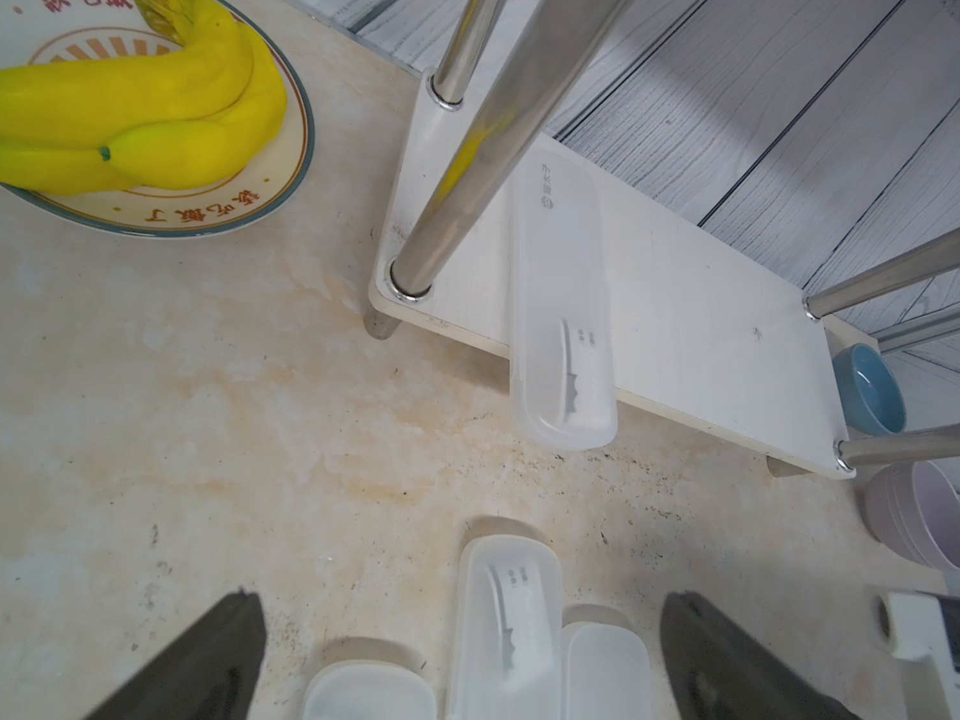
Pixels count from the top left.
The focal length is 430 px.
### From what the wrist cam shows, up or down to be dead-on the banana at pixel (x=64, y=103)?
A: down
B: up
B

### Is the banana at pixel (x=64, y=103) beyond where the jaws end up after a 0.4m advance along their pointing direction?
A: No
B: Yes
A

### Distance of the plate at pixel (x=26, y=7) from the gripper fingertips?
A: 0.390m
B: 0.129m
C: 0.224m
A

### The banana at pixel (x=64, y=103) — left of the gripper or not?
A: Yes
B: No
A

